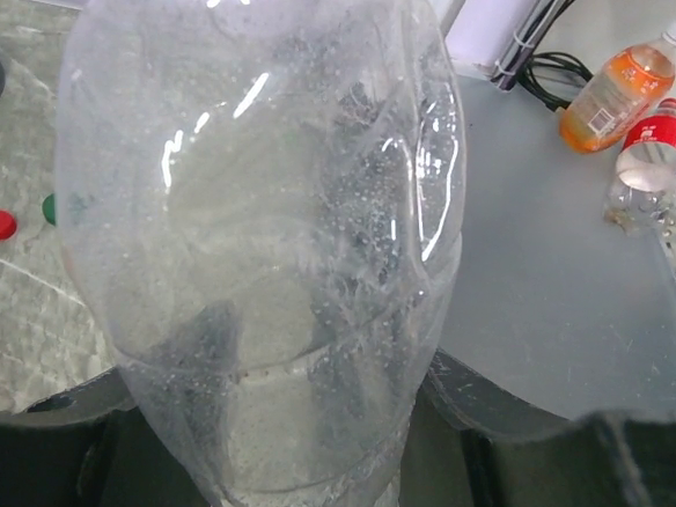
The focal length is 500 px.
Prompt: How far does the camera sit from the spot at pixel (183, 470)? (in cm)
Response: 9.2 cm, roughly.

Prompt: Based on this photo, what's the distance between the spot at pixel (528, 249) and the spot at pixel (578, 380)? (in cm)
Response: Approximately 17.6 cm.

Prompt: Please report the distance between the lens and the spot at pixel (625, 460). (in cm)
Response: Its depth is about 3.5 cm.

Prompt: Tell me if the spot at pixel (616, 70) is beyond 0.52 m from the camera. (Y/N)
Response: Y.

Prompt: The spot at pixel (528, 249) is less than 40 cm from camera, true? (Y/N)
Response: N.

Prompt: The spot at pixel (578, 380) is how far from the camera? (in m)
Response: The spot at pixel (578, 380) sits about 0.573 m away.

